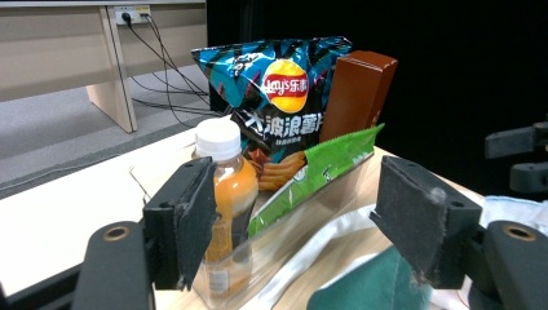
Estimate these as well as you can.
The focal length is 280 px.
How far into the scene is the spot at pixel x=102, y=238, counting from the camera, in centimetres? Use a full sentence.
The spot at pixel x=102, y=238 sits 6 centimetres from the camera.
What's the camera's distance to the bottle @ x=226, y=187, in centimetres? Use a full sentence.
The z-distance from the camera to the bottle @ x=226, y=187 is 19 centimetres.
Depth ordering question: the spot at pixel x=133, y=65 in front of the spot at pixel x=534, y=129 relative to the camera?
No
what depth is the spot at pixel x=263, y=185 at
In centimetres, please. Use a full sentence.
Measured from the camera, the spot at pixel x=263, y=185 is 35 centimetres away.
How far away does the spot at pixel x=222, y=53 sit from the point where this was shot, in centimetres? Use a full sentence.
The spot at pixel x=222, y=53 has a depth from the camera of 29 centimetres.
